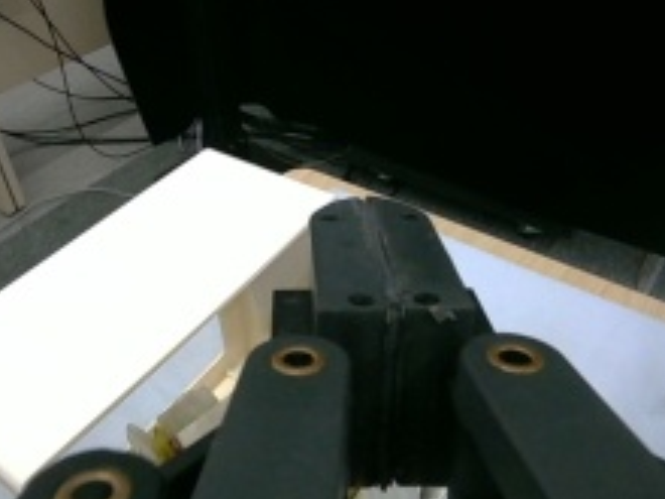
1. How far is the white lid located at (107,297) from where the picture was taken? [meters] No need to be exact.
about 0.20 m
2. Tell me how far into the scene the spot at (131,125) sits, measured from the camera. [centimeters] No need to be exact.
about 201 cm
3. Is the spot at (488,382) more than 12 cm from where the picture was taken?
no
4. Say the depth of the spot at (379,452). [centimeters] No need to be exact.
about 9 cm
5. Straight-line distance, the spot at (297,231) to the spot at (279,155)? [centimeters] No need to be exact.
about 146 cm
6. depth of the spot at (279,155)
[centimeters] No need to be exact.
about 166 cm
